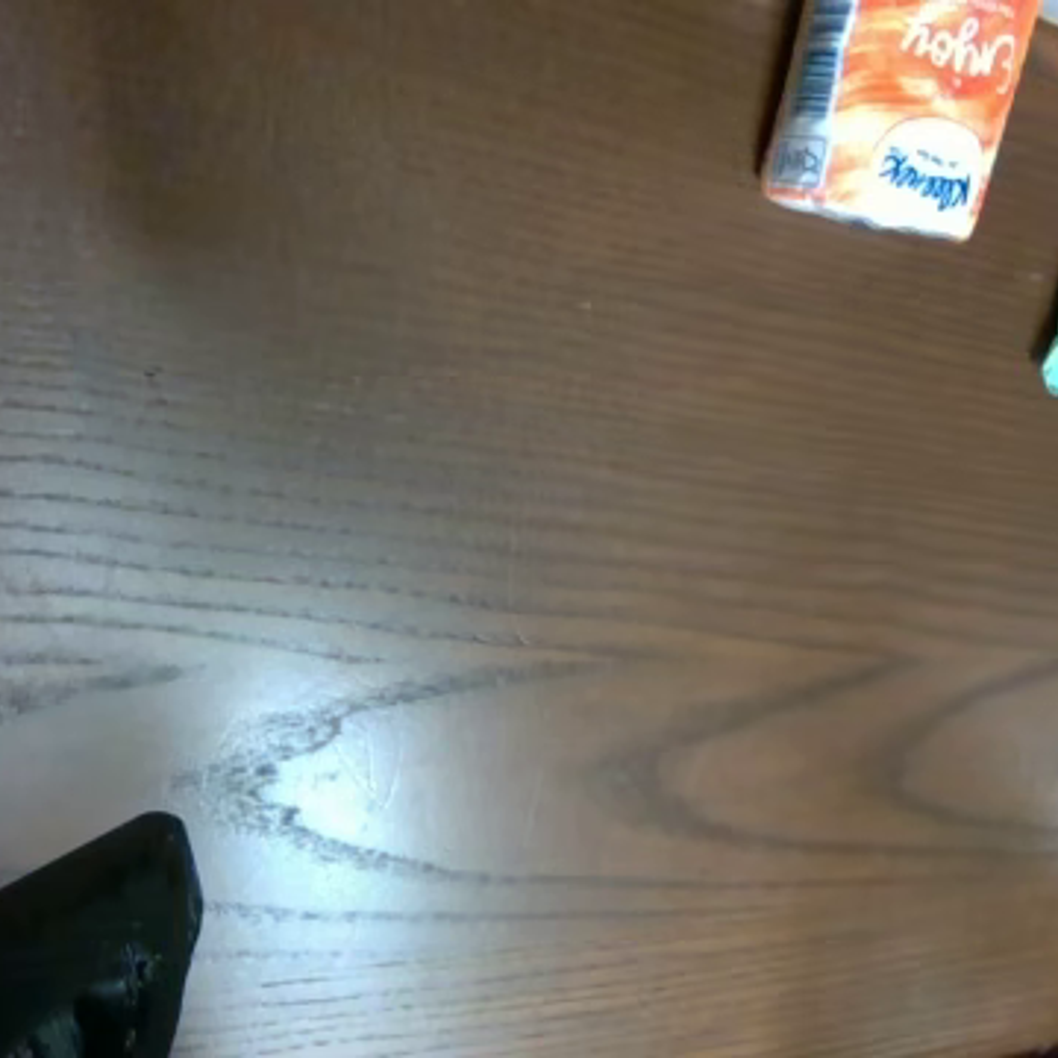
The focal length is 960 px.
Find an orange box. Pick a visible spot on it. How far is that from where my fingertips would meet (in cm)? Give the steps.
Where the fingertips would meet: at (635, 869), depth ~ 9.5 cm
Orange box: at (909, 63), depth ~ 21.7 cm
Forward = object depth - fingertip depth = 21.7 - 9.5 = 12.2 cm
Right of the fingertips ~ 6.1 cm
Down from the fingertips ~ -14.1 cm
Straight-line distance = sqrt(forward**2 + right**2 + down**2) = sqrt(12.2**2 + 6.1**2 + (-14.1)**2) = 19.6 cm
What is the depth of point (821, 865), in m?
0.338
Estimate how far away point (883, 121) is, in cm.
21.9
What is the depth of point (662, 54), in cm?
22.5
